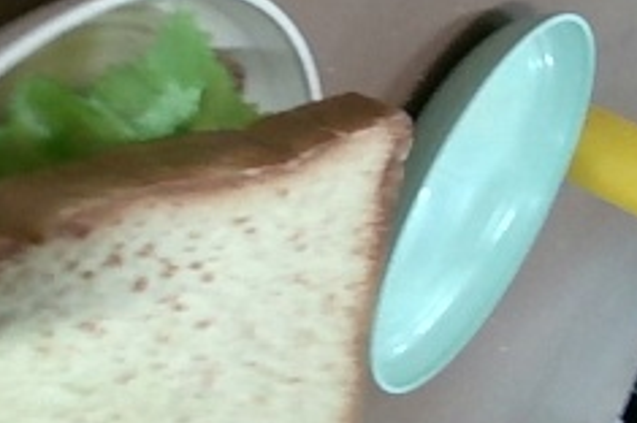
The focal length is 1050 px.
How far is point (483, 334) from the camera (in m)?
0.713
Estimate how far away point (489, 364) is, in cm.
76.3
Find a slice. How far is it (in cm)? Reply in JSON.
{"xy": [96, 375], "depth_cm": 21.3}
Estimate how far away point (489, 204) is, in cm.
57.3
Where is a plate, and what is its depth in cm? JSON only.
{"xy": [500, 126], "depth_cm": 53.9}
